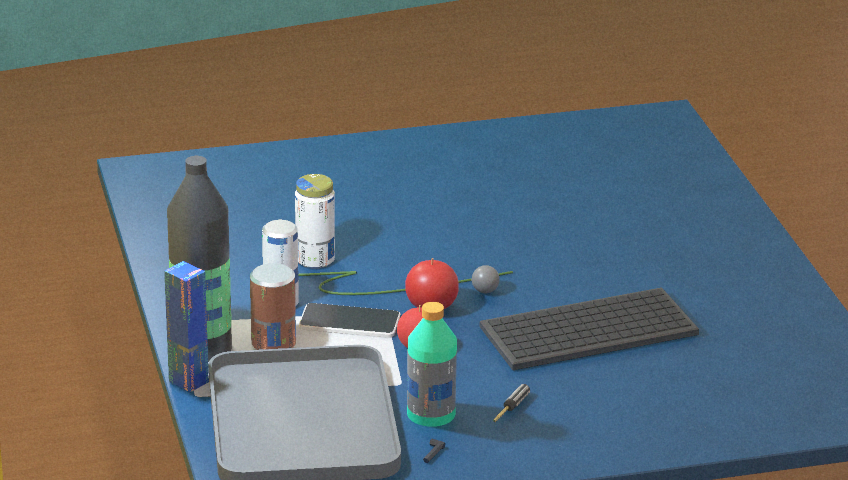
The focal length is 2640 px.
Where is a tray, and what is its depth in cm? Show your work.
Location: (303, 414)
Opposite edges: (213, 419), (392, 410)
Apparent size = √((392 - 213)² + (419 - 410)²) = 179 px
Actual size ≈ 25.4 cm
Distance from the camera = focal length × actual size / apparent size = 2640 × 25.4 / 179 = 374.6 cm
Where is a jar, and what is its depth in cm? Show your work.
Location: (315, 220)
Opposite edges: (315, 174), (315, 268)
Apparent size = 268 - 174 = 94 px
Actual size ≈ 14.8 cm
Distance from the camera = focal length × actual size / apparent size = 2640 × 14.8 / 94 = 415.7 cm
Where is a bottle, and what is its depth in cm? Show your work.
Location: (204, 246)
Opposite edges: (169, 259), (229, 258)
Apparent size = √((229 - 169)² + (259 - 258)²) = 60 px
Actual size ≈ 8.6 cm
Distance from the camera = focal length × actual size / apparent size = 2640 × 8.6 / 60 = 378.4 cm
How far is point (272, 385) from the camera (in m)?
3.800
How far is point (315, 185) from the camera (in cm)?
404.6
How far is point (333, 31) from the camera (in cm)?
655.4
